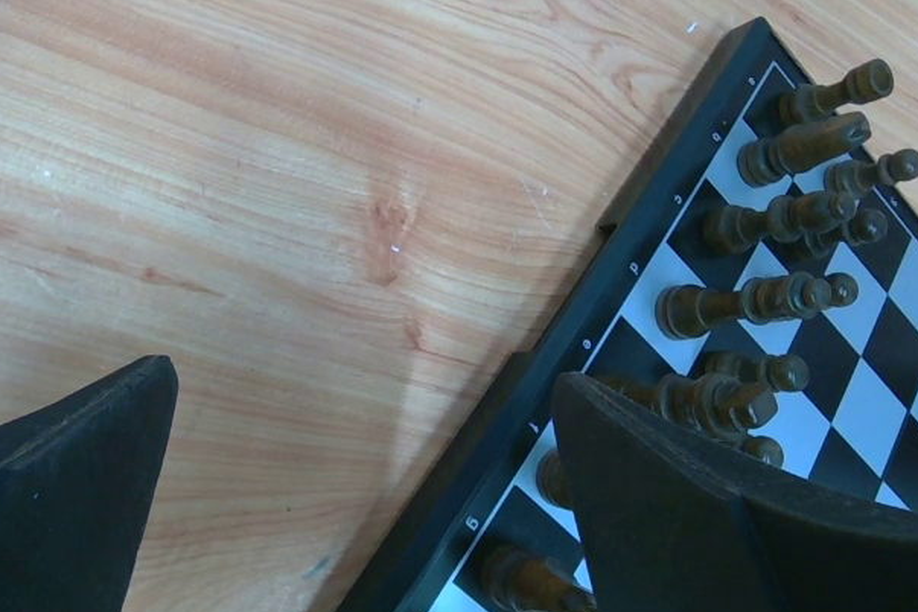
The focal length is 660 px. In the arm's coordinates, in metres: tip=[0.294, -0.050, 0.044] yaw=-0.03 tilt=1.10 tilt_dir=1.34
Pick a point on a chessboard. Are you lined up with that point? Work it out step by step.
Chessboard: pixel (883, 430)
Where the gripper would land, going straight down: (316, 387)
Error right in the picture ~ 0.214 m
Error up in the picture ~ -0.010 m
Picture right, in the arm's axes = (cos(yaw), sin(yaw)) = (cos(-0.03), sin(-0.03)) = (1.000, -0.030)
Picture up, in the arm's axes = (-sin(yaw), cos(yaw)) = (0.030, 1.000)
Move = error right * picture right + error up * picture up = 0.214 * (1.000, -0.030) + (-0.010) * (0.030, 1.000) = (0.214, -0.016) m
Goal = tip + move = (0.294, -0.050) + (0.214, -0.016) = (0.508, -0.066) m
Length of the move = sqrt(0.214**2 + (-0.016)**2) = 0.215 m
Lined up (within 0.02 m)? 0.215 >= 0.02, so no
